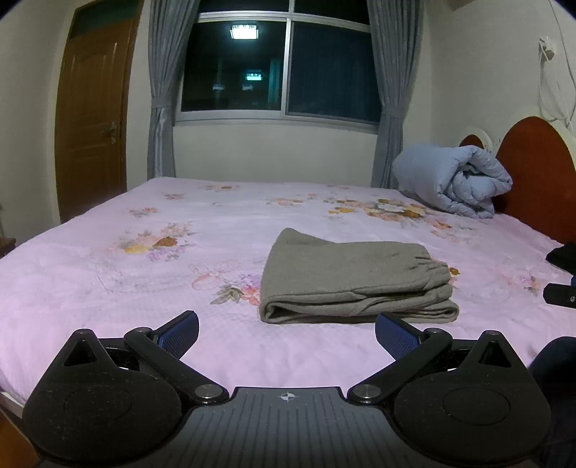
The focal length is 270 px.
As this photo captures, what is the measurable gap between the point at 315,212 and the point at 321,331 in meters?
0.585

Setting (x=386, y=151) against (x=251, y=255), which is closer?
(x=251, y=255)

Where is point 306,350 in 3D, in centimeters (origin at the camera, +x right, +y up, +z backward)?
(2.1, -10.8, -27.4)

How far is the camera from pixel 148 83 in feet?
4.941

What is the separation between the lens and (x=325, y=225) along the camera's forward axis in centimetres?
72.8

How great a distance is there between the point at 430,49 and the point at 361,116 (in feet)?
3.087

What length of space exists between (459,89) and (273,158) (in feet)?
4.816

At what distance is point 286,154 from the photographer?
182.7 cm

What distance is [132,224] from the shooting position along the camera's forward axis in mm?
659

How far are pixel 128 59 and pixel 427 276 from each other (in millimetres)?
2319

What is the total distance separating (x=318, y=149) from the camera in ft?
6.029

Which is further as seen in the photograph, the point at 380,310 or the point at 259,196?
the point at 259,196

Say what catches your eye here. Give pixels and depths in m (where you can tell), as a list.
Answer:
- window (281, 68)
- red-brown headboard (536, 173)
- bed (223, 230): 0.650 m

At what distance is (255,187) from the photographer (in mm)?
1250

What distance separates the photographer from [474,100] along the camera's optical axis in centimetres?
121.4

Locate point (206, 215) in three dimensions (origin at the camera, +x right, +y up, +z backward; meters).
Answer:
(-0.240, 0.102, -0.769)

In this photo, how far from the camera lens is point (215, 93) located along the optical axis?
1.688 meters

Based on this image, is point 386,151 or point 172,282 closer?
point 172,282
